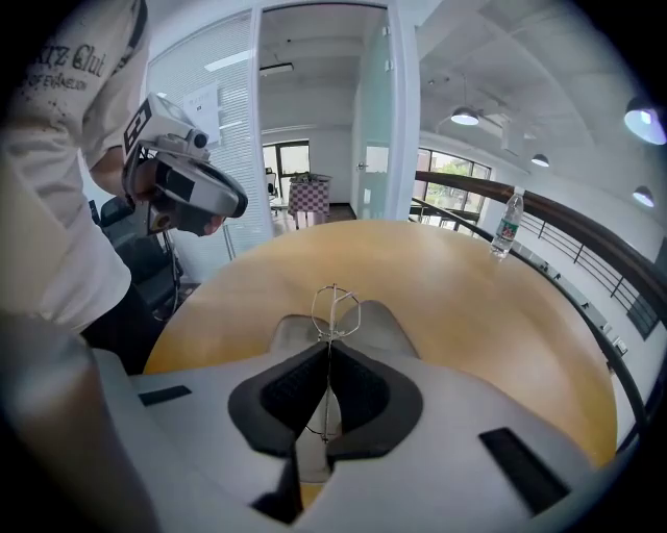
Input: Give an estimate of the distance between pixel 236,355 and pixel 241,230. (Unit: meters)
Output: 1.201 meters.
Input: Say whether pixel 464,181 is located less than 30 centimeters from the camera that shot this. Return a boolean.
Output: False
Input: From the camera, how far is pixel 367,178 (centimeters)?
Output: 148.9 centimeters.
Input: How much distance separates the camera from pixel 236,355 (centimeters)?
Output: 17.0 centimeters.
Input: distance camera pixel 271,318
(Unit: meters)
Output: 0.226 meters.
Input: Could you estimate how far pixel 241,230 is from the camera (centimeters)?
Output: 113.6 centimeters.
